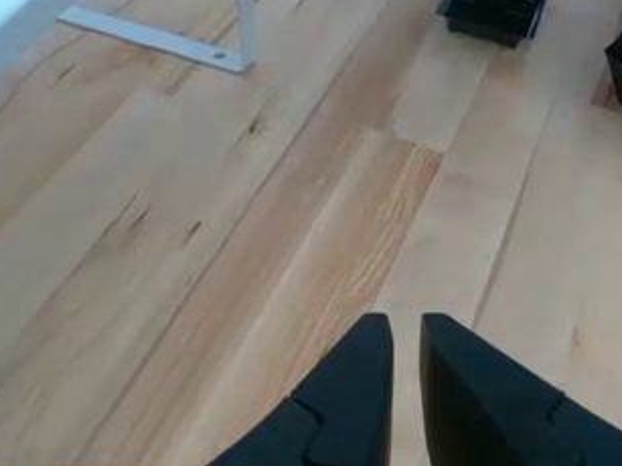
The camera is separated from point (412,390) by 27.2 cm.
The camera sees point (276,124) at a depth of 36.5 cm.
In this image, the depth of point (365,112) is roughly 37.3 cm.
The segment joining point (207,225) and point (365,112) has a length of 11.6 cm.
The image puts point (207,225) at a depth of 32.2 cm.
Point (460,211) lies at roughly 33.0 cm from the camera.
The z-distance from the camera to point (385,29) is 42.0 cm.
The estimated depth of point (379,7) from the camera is 43.6 cm.
